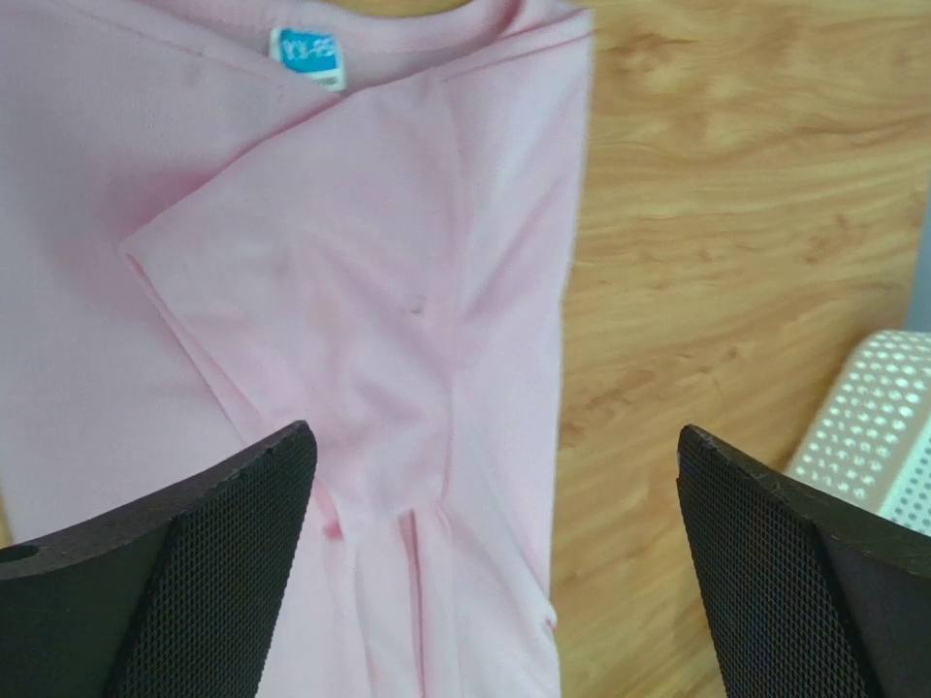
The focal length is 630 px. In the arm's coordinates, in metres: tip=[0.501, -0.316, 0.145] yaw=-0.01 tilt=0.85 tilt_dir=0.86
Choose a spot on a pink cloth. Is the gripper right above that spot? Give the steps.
Pink cloth: pixel (249, 250)
Going straight down, the gripper lands at: (314, 336)
Error right in the image ≈ -0.021 m
Error up in the image ≈ 0.034 m
Image right, in the arm's axes = (cos(yaw), sin(yaw)) = (cos(-0.01), sin(-0.01)) = (1.000, -0.010)
Image up, in the arm's axes = (-sin(yaw), cos(yaw)) = (0.010, 1.000)
Move = error right × image right + error up × image up = -0.021 × (1.000, -0.010) + 0.034 × (0.010, 1.000) = (-0.021, 0.034) m
New position = tip + move = (0.501, -0.316) + (-0.021, 0.034) = (0.480, -0.282) m
Length of the move = √((-0.021)² + 0.034²) = 0.040 m
Lined up (within 0.02 m)? 0.040 ≥ 0.02, so no
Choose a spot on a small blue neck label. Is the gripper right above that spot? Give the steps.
Small blue neck label: pixel (305, 51)
Going straight down, the gripper lands at: (314, 336)
Error right in the image ≈ 0.002 m
Error up in the image ≈ 0.100 m
Image right, in the arm's axes = (cos(yaw), sin(yaw)) = (cos(-0.01), sin(-0.01)) = (1.000, -0.010)
Image up, in the arm's axes = (-sin(yaw), cos(yaw)) = (0.010, 1.000)
Move = error right × image right + error up × image up = 0.002 × (1.000, -0.010) + 0.100 × (0.010, 1.000) = (0.003, 0.100) m
New position = tip + move = (0.501, -0.316) + (0.003, 0.100) = (0.504, -0.216) m
Length of the move = √(0.003² + 0.100²) = 0.100 m
Lined up (within 0.02 m)? 0.100 ≥ 0.02, so no
